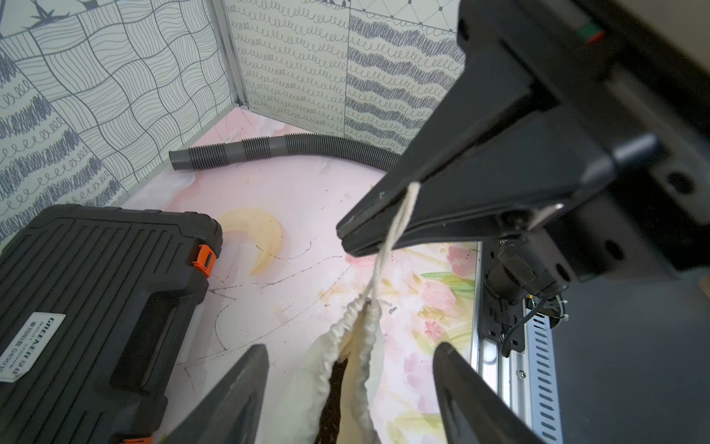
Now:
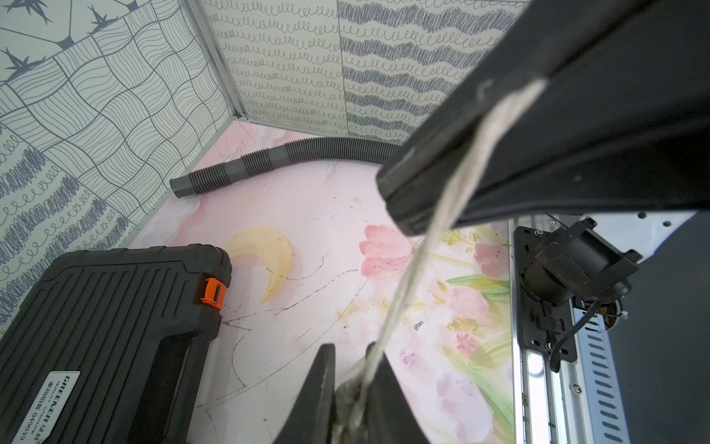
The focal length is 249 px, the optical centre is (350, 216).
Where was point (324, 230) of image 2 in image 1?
[314, 218]
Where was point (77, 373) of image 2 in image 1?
[62, 316]
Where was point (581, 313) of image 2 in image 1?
[530, 310]
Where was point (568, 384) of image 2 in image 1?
[515, 370]
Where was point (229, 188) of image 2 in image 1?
[225, 168]
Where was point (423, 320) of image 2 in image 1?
[397, 306]
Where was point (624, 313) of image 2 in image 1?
[565, 316]
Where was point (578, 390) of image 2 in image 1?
[523, 375]
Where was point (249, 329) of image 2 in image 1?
[234, 299]
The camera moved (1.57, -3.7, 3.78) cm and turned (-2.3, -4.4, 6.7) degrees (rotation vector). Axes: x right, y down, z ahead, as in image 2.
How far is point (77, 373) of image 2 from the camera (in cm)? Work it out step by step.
Match in image 1: (62, 316)
Lens distortion: small, but non-square pixels can throw off triangulation
Depth by eye ~ 31.0 cm
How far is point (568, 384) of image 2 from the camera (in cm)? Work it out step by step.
Match in image 1: (515, 370)
Lens distortion: small, but non-square pixels can throw off triangulation
Depth by eye ~ 33.7 cm
